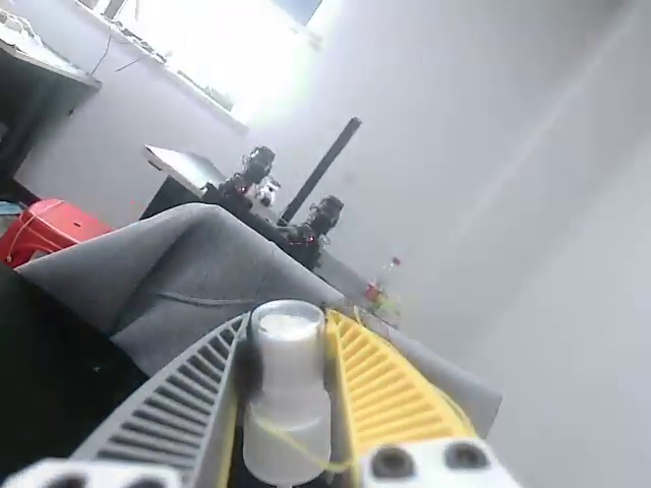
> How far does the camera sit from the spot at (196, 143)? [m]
1.83
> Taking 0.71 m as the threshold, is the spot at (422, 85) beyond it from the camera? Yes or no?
Yes
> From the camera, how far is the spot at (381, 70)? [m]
1.76
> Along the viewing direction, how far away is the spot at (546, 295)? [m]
1.22
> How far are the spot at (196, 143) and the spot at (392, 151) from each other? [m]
0.76
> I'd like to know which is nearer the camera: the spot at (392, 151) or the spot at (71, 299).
spot at (71, 299)
